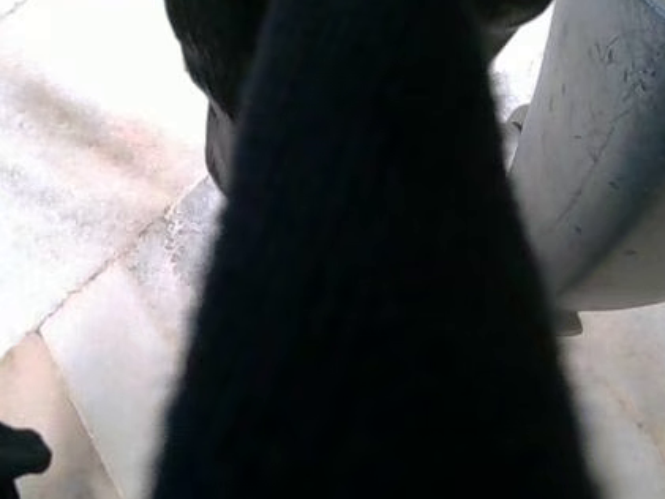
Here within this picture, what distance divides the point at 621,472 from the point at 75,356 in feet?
1.717

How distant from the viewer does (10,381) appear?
609 millimetres

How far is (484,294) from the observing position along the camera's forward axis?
0.204ft

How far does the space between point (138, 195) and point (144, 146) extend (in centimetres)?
5.6

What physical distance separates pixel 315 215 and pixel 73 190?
2.165 feet

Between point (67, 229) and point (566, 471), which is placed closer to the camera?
point (566, 471)

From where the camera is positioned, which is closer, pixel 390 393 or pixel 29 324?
pixel 390 393

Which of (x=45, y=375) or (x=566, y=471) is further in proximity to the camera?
(x=45, y=375)

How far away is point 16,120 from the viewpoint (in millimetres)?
684

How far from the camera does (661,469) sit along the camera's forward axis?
1.844 ft

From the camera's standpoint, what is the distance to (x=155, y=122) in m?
0.672

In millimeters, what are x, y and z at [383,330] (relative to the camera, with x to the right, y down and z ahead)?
(5, 7, 58)

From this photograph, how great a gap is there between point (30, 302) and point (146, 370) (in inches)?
5.69

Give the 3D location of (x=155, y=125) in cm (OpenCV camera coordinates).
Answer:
(-19.2, -13.5, 67.1)

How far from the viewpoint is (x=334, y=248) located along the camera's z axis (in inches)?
2.38

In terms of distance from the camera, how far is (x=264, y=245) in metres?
0.063

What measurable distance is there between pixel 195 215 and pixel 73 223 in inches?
5.18

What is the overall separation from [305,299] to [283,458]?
0.57 inches

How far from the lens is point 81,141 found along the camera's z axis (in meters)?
0.672

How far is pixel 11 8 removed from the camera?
0.722 metres

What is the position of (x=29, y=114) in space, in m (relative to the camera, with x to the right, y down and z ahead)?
(-0.341, -0.152, 0.685)
